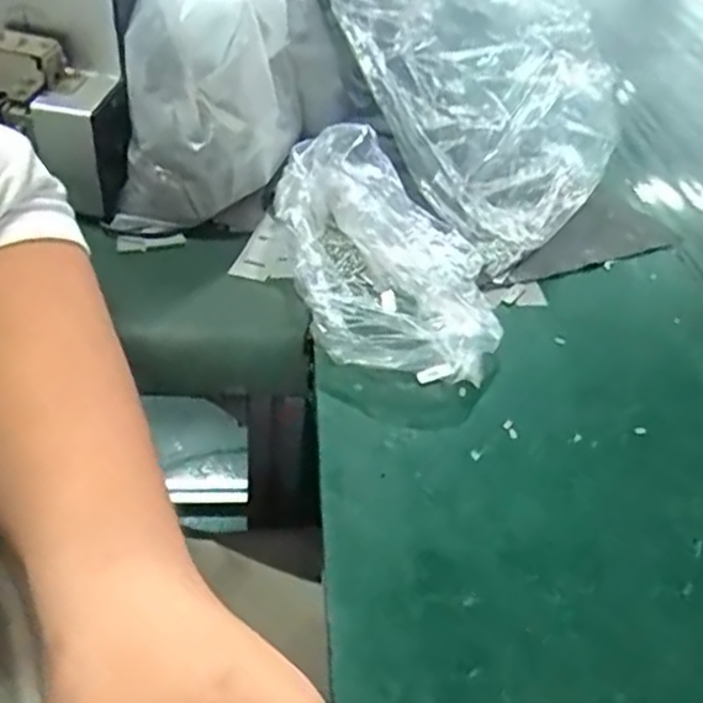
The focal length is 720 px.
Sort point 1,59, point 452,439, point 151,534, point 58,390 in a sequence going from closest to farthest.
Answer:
point 151,534
point 58,390
point 452,439
point 1,59

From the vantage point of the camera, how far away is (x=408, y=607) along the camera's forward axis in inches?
12.91

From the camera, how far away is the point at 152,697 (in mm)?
214

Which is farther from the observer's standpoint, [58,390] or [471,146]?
[471,146]

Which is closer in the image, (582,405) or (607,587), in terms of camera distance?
(607,587)

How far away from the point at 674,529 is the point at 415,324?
0.571 ft

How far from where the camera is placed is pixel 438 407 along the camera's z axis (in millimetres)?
417

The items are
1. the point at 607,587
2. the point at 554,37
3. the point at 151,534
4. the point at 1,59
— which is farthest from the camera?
the point at 554,37

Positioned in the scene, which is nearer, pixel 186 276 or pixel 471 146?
pixel 186 276

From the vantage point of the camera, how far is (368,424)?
401 mm

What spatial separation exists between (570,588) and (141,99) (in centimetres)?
37.7

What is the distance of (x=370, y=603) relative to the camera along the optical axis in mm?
327

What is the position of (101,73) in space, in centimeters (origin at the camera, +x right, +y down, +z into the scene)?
(-16.7, -18.6, 47.9)

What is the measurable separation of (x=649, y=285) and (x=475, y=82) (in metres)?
0.233

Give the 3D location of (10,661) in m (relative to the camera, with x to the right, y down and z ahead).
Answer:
(-0.173, 0.157, 0.368)

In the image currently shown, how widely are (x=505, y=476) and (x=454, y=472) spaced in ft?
0.093

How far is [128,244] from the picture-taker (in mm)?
479

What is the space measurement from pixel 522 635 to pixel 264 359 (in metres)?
0.206

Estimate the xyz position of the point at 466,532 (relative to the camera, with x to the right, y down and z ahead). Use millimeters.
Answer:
(57, 89, 358)

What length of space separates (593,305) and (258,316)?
0.238 m

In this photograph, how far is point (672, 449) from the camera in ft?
1.353

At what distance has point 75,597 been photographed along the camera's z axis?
23.8 cm

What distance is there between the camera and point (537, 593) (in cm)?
34.1
